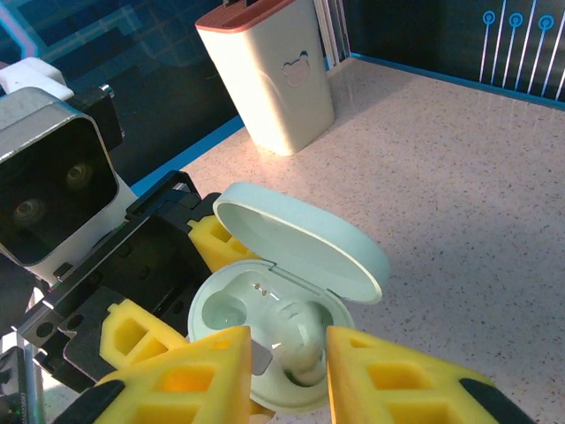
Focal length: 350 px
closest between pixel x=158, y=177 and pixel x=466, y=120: pixel x=466, y=120
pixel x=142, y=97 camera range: 59.5 centimeters
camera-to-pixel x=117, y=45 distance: 53.6 centimeters
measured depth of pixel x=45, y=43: 48.6 centimeters
